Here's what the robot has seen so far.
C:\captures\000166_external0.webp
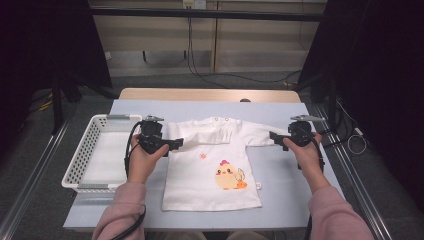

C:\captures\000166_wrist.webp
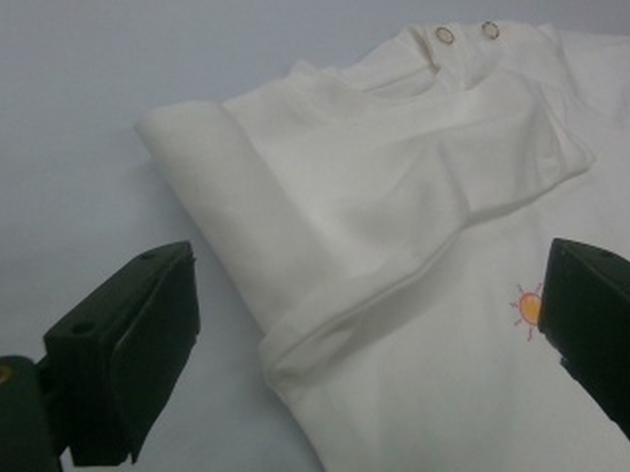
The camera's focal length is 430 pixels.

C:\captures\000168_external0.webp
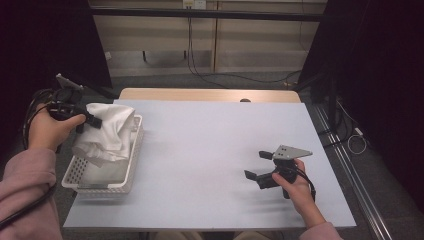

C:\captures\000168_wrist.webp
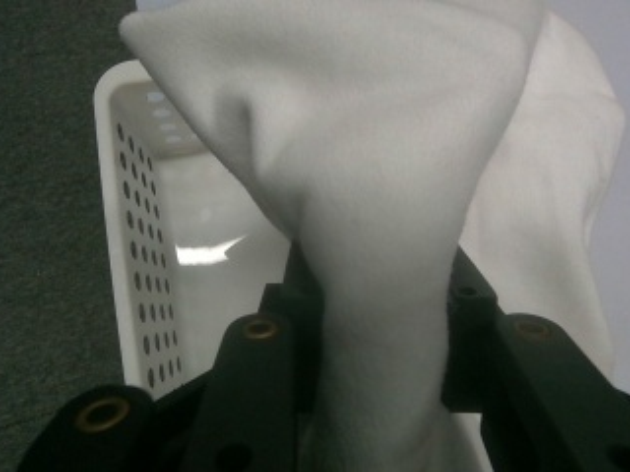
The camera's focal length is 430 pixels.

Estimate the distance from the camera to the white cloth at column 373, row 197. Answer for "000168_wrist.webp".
7.4 centimeters
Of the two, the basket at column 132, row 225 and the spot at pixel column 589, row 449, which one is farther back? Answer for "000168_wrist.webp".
The basket at column 132, row 225
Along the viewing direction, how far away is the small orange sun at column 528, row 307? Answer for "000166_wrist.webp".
18.5 centimeters
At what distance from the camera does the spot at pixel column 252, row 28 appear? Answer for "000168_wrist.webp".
8.5 centimeters
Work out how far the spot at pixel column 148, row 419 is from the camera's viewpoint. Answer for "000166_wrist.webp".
7.4 centimeters
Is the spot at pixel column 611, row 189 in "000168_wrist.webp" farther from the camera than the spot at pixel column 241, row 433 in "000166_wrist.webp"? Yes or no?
Yes
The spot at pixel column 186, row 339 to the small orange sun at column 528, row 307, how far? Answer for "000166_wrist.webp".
15.4 centimeters
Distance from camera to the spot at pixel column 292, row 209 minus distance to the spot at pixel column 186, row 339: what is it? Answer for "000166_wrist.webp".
7.0 centimeters
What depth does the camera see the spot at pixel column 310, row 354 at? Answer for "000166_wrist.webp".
13.4 centimeters
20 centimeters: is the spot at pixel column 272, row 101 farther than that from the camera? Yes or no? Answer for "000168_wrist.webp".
No
